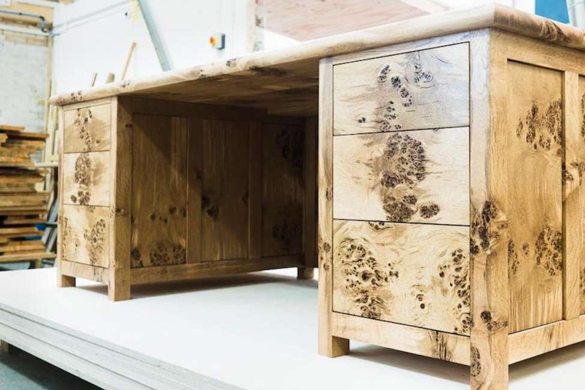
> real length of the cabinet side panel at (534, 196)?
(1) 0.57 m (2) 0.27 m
1
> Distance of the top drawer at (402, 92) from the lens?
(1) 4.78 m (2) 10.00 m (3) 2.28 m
3
